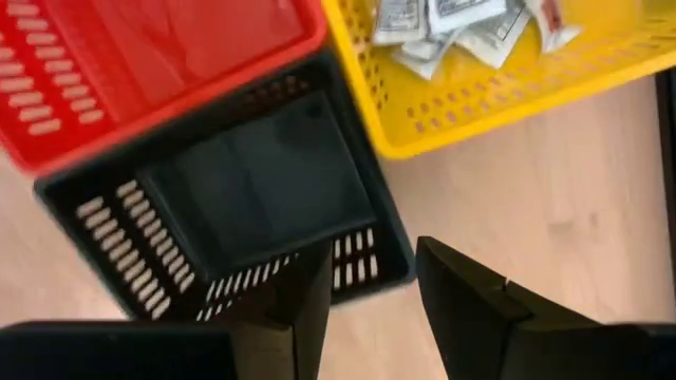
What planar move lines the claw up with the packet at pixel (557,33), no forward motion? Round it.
right 9 cm / up 7 cm
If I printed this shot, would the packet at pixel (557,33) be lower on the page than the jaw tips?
no
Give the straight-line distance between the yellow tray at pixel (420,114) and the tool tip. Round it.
8 cm
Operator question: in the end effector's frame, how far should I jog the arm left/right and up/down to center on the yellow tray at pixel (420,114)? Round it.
right 3 cm / up 3 cm
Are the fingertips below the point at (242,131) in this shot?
yes
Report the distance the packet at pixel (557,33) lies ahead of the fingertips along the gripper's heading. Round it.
8 cm
